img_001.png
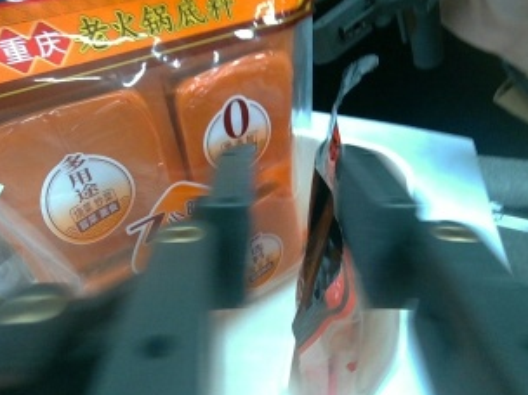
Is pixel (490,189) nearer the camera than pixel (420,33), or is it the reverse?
Pixel (420,33).
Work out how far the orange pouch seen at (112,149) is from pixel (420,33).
Approx. 262 mm.
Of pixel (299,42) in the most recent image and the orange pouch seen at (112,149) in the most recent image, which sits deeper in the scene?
Pixel (299,42) in the most recent image.
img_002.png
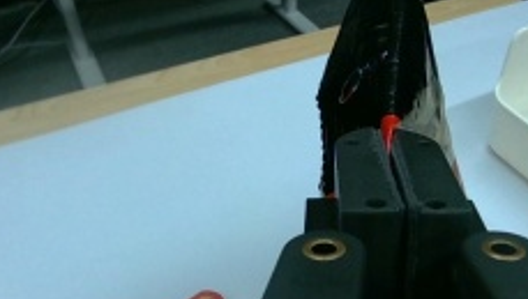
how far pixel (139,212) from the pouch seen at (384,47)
Approx. 243 mm.
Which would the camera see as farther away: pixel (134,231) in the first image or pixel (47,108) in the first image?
Pixel (134,231) in the first image.
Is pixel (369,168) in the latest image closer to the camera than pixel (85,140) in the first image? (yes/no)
Yes.
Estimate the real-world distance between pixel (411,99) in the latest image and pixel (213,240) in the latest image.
Approx. 210 mm.
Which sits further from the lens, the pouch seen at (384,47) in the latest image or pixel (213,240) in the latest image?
Pixel (213,240) in the latest image.
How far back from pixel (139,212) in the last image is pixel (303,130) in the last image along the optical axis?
Approx. 61 mm.
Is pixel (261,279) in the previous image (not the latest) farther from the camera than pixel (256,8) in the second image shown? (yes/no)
No.
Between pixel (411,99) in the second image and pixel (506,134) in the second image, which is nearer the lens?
Pixel (411,99) in the second image.
